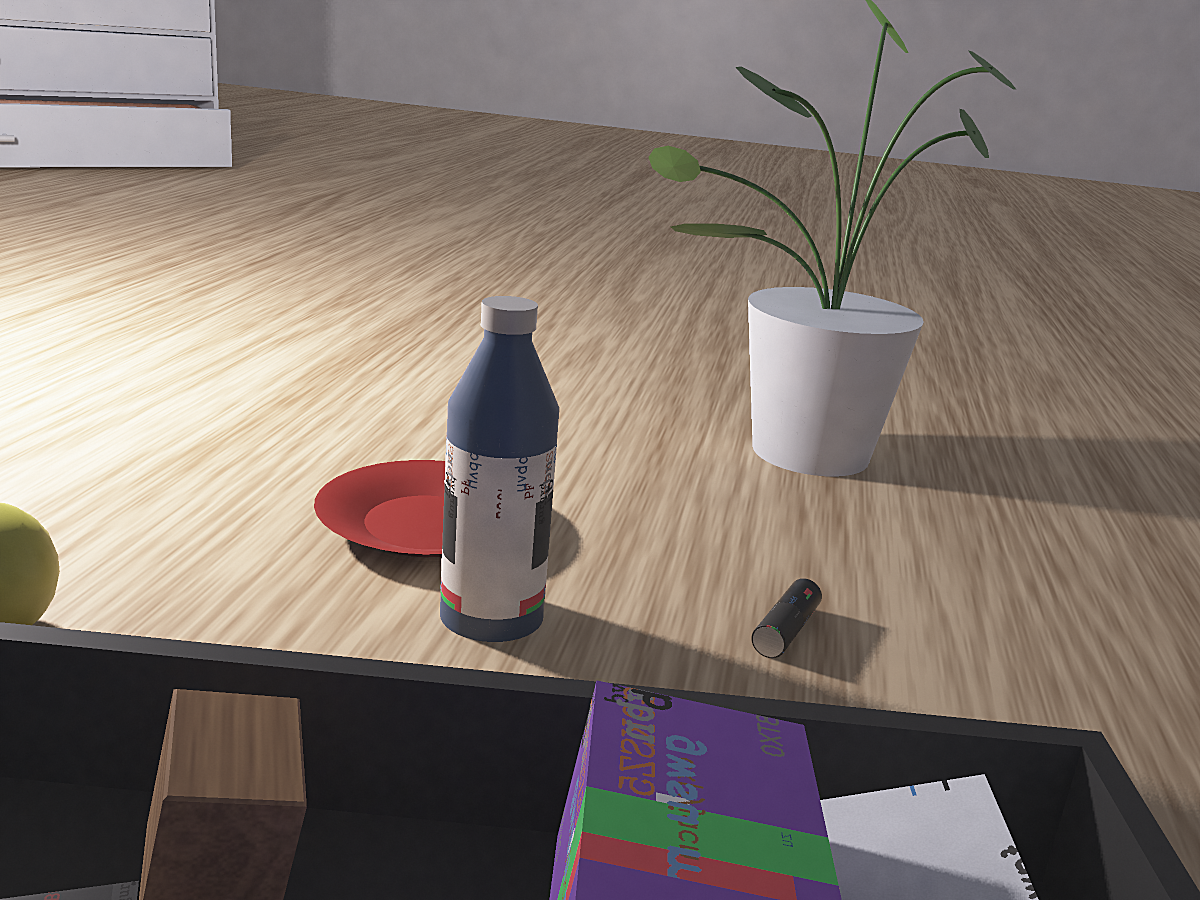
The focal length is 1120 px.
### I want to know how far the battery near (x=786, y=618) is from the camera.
Its depth is about 0.65 meters.

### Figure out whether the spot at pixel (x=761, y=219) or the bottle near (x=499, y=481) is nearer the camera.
Going with the bottle near (x=499, y=481).

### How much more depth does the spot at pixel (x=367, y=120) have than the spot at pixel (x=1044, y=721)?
It's 2.33 meters deeper.

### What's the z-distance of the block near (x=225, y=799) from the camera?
It's 0.36 meters away.

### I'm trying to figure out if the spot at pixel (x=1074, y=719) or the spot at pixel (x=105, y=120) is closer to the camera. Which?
The spot at pixel (x=1074, y=719), by the look of it.

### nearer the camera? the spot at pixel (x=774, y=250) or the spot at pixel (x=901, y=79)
It's the spot at pixel (x=774, y=250).

